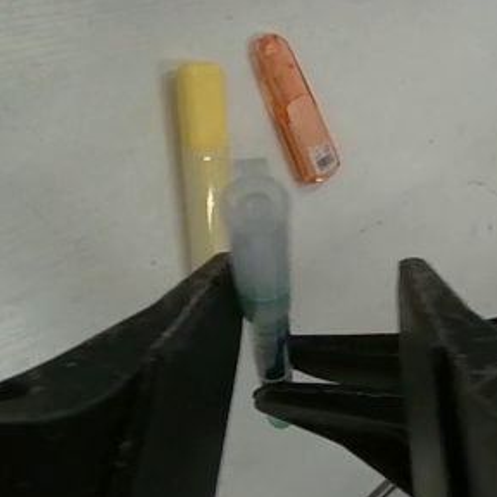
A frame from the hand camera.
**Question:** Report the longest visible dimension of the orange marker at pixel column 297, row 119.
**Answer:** 8.5 cm.

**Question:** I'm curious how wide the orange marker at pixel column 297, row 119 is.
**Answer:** 2.5 cm.

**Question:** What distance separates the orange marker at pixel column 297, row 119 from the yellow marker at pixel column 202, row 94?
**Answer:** 6.2 cm.

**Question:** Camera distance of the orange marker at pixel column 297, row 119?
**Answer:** 37.0 cm.

